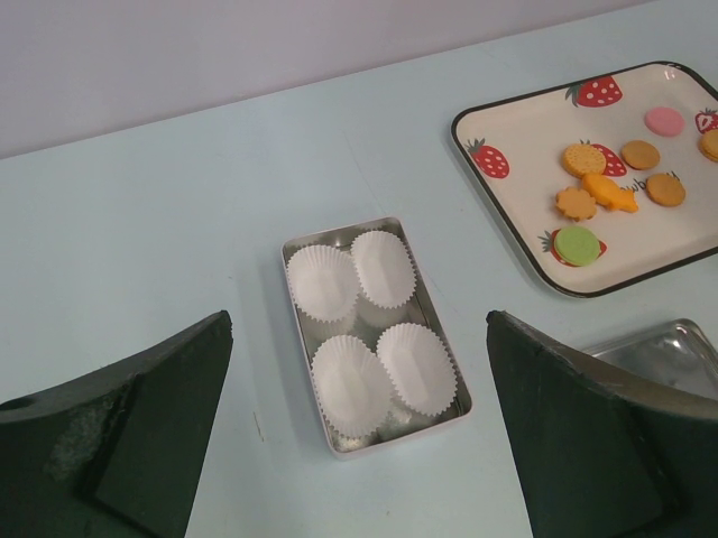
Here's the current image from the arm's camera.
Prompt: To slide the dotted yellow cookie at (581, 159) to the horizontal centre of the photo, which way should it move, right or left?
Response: left

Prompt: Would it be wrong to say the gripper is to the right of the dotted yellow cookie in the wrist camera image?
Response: yes

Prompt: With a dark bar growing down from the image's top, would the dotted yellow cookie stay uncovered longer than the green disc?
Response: no

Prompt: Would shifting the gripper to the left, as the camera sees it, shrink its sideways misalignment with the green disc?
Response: no

